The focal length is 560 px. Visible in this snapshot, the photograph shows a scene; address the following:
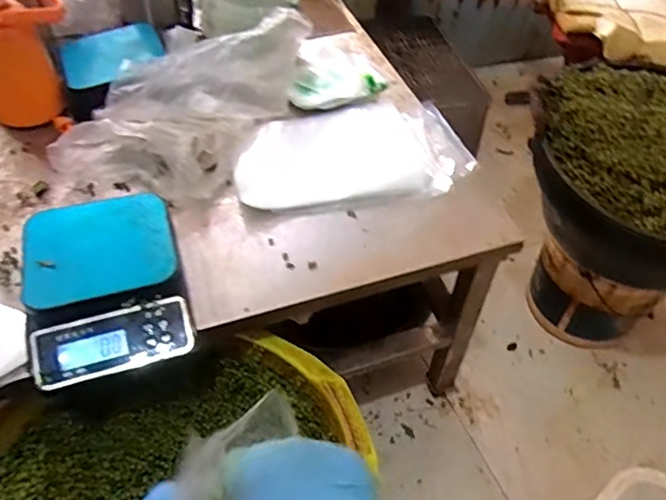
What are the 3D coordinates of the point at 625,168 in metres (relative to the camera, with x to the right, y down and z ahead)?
(0.430, -0.119, 0.788)

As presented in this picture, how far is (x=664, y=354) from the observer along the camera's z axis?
1.113m

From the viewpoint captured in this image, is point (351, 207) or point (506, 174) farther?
point (506, 174)

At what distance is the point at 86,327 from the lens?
1.898 ft

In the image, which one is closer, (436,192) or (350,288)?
(350,288)

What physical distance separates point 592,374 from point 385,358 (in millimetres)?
499

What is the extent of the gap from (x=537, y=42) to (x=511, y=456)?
147.2 centimetres

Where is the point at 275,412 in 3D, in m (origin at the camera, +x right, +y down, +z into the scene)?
(-0.037, 0.107, 0.371)

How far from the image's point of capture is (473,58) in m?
1.805

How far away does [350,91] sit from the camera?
901 millimetres

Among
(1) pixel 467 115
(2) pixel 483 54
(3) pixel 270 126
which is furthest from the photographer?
(2) pixel 483 54

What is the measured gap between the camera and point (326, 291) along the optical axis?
66.2cm

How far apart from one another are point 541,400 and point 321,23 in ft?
2.736

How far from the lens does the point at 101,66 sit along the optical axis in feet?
3.490

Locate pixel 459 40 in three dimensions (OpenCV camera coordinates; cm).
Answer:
(40.2, -66.6, 174.7)

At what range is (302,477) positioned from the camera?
301mm

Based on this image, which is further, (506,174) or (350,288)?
(506,174)

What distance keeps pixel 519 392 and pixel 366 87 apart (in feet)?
2.114

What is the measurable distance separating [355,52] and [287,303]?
535mm

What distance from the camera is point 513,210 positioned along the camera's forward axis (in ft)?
4.504

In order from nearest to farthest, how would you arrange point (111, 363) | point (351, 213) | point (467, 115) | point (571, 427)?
point (111, 363)
point (351, 213)
point (571, 427)
point (467, 115)

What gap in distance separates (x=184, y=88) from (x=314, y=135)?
0.637 feet

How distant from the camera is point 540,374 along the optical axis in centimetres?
108.9
